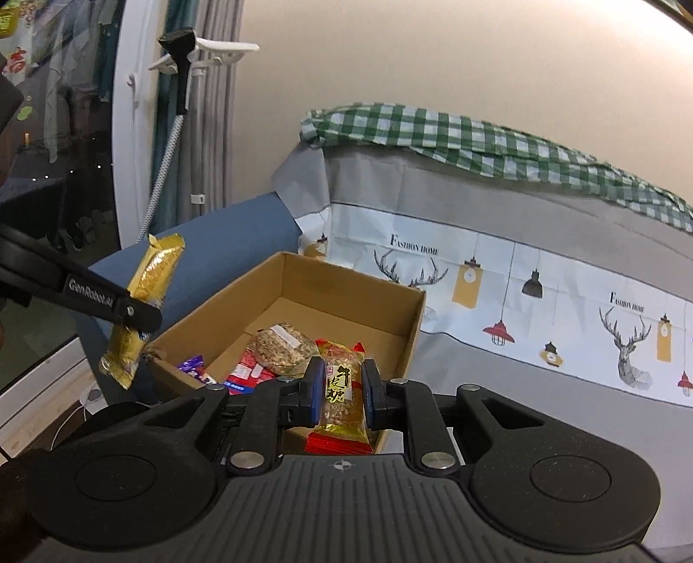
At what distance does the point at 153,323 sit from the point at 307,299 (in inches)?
16.74

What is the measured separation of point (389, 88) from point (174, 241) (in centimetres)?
88.6

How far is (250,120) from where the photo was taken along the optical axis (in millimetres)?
1040

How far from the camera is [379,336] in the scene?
57.5 centimetres

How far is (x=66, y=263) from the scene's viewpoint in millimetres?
115

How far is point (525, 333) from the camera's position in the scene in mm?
648

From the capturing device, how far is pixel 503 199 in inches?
27.73

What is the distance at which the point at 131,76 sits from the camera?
770mm

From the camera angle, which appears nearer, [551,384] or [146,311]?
[146,311]

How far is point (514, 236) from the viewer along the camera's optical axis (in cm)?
70.9

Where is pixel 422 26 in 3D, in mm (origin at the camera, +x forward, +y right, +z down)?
(720, 237, -796)

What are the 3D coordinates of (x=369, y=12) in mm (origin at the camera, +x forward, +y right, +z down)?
(747, 81, -879)

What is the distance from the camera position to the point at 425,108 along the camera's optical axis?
826 millimetres

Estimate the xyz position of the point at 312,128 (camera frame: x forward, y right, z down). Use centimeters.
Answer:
(75.2, -8.1, -40.9)

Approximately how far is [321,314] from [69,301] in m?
0.505

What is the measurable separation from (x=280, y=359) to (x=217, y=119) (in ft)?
3.112

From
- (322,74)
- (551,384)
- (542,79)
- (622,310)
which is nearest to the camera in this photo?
(551,384)

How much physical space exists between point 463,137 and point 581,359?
59.9 centimetres

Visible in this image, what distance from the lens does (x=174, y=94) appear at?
747 millimetres

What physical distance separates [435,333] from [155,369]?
519 millimetres

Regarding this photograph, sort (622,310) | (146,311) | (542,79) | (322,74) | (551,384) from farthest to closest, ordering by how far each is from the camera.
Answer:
(322,74)
(542,79)
(622,310)
(551,384)
(146,311)

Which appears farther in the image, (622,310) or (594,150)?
(594,150)
